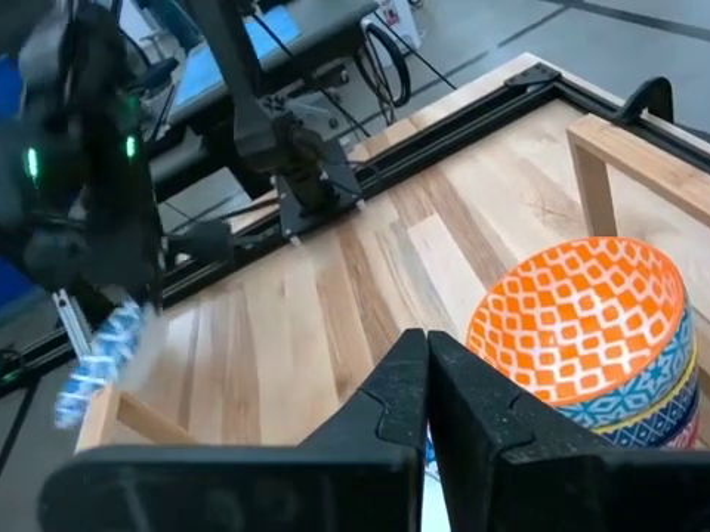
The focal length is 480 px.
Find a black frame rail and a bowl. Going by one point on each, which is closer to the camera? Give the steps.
Black frame rail: pixel (539, 86), depth ≈ 67.0 cm
Bowl: pixel (550, 327), depth ≈ 29.1 cm
Depths: 29.1 < 67.0
Answer: bowl
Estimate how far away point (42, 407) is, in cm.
220.7
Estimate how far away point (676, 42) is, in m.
2.221
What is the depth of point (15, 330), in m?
2.331
